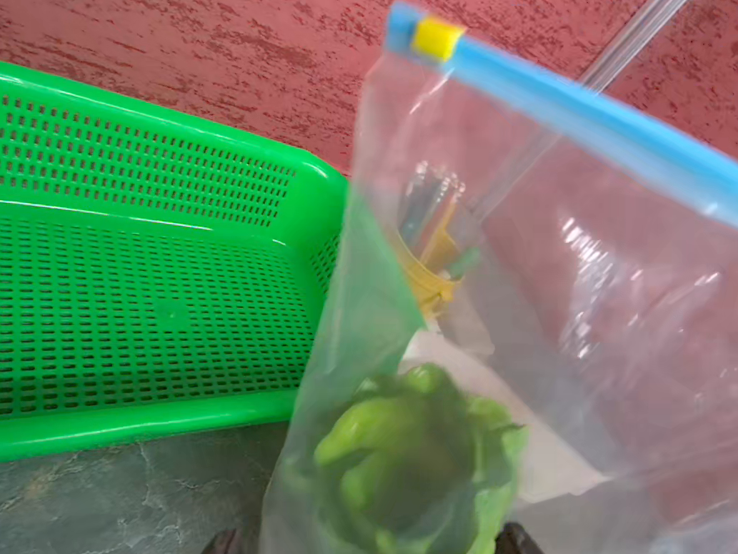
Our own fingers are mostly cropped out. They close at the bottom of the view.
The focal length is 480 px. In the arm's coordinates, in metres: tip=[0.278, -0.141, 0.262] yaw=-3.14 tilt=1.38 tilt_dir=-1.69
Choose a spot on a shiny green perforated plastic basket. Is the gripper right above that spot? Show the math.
Shiny green perforated plastic basket: pixel (76, 251)
Where the gripper would land: below the picture
Error right in the picture ≈ -0.124 m
Error up in the picture ≈ 0.267 m
Picture right, in the arm's axes = (cos(yaw), sin(yaw)) = (cos(-3.14), sin(-3.14)) = (-1.000, -0.002)
Picture up, in the arm's axes = (-sin(yaw), cos(yaw)) = (0.002, -1.000)
Move = error right * picture right + error up * picture up = -0.124 * (-1.000, -0.002) + 0.267 * (0.002, -1.000) = (0.125, -0.267) m
New position = tip + move = (0.278, -0.141) + (0.125, -0.267) = (0.403, -0.408) m
Distance to move = sqrt(0.125^2 + (-0.267)^2) = 0.295 m
Lined up (within 0.02 m)? 0.295 >= 0.02, so no
